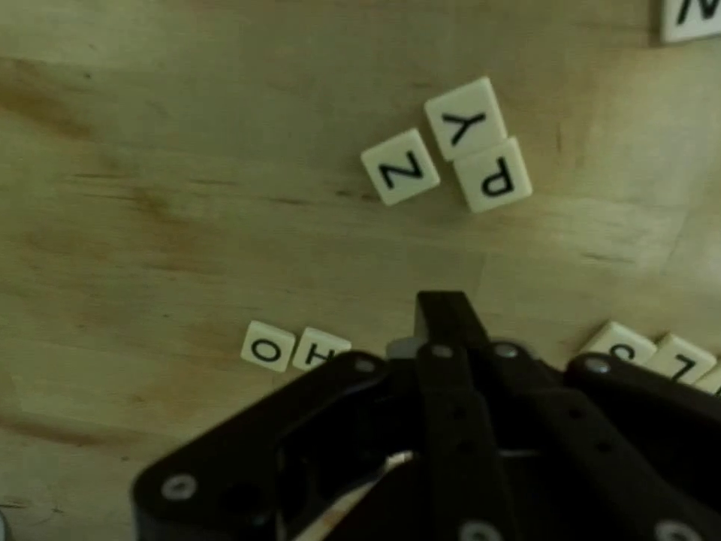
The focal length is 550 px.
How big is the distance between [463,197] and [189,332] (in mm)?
120

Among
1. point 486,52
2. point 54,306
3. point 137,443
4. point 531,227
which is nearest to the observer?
point 486,52

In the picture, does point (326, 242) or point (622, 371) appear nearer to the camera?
point (622, 371)

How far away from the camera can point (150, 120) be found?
0.173m

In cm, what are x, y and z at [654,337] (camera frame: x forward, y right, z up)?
(19.2, 10.0, -2.3)

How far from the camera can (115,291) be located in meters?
0.212

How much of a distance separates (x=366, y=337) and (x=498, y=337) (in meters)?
0.048

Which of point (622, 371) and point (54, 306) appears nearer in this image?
point (622, 371)

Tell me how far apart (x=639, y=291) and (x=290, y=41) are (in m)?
0.135

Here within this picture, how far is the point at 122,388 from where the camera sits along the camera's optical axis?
24.1cm

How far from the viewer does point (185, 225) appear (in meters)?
0.192

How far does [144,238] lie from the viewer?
0.197m

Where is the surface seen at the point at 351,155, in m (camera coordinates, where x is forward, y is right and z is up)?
(0.171, -0.003, 0.036)

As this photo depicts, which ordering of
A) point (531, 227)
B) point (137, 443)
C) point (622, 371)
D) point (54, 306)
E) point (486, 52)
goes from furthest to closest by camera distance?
1. point (137, 443)
2. point (54, 306)
3. point (531, 227)
4. point (486, 52)
5. point (622, 371)

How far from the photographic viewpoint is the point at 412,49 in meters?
0.153

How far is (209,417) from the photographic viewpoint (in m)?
0.243

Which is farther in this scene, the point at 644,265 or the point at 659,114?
the point at 644,265

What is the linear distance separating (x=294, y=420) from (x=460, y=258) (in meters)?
0.101

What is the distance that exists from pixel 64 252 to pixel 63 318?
0.033 metres

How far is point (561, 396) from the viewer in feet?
0.340

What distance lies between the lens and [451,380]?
0.113 m

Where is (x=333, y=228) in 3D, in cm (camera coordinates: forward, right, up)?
(18.5, -0.9, 1.4)

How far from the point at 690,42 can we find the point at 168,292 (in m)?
0.183
